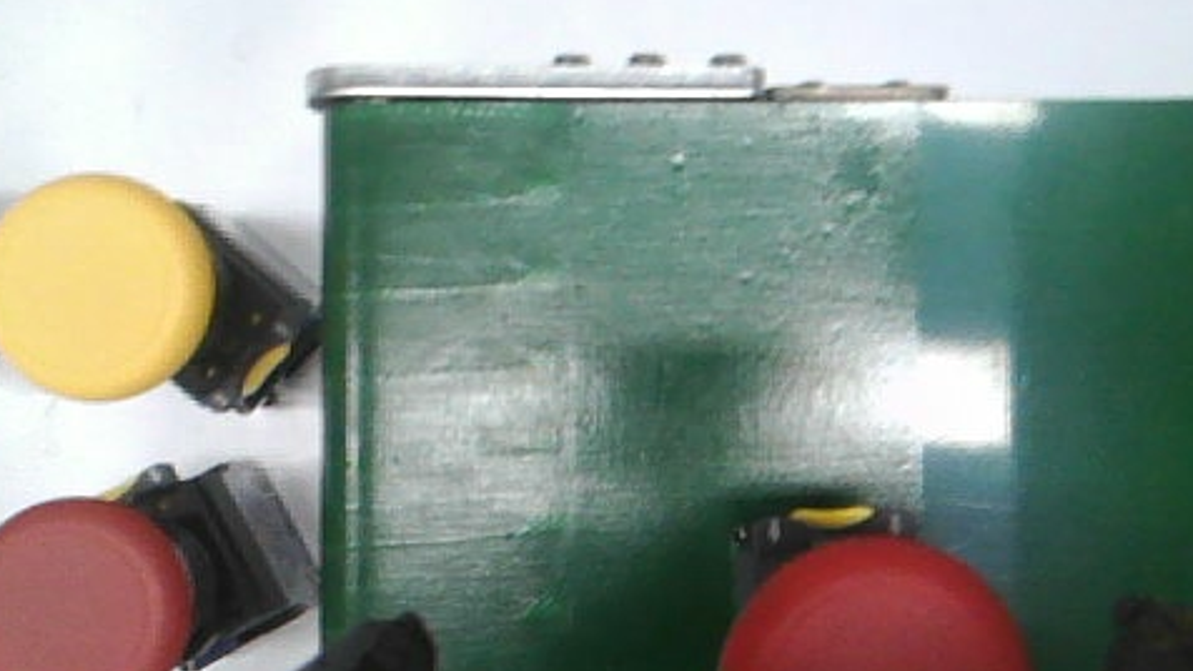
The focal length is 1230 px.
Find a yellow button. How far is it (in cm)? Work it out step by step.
Pixel: (96, 271)
Endpoints: (96, 176), (96, 399)
Size in pixels = 399 − 176 = 223 px
Physical size ≈ 3.8 cm
Distance from the camera = focal length × physical size / size in pixels = 1230 × 3.8 / 223 = 21.0 cm
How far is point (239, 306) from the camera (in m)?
0.24
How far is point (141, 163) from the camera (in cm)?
28.1
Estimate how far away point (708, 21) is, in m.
0.29
